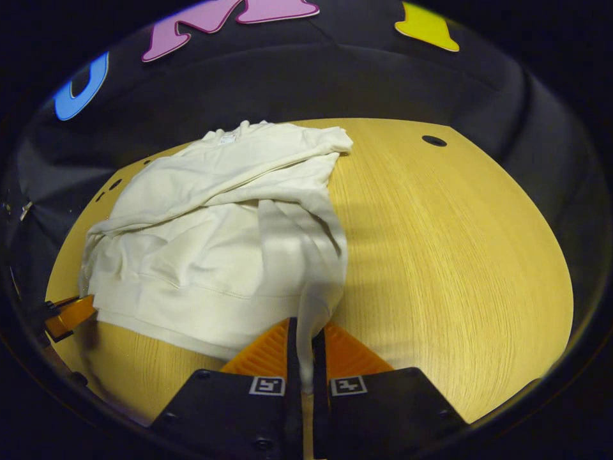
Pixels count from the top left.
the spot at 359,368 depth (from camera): 76 mm
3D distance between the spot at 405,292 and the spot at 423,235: 78 mm
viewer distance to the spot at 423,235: 197 mm
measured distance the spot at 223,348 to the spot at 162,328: 69 mm
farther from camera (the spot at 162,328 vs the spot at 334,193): the spot at 334,193
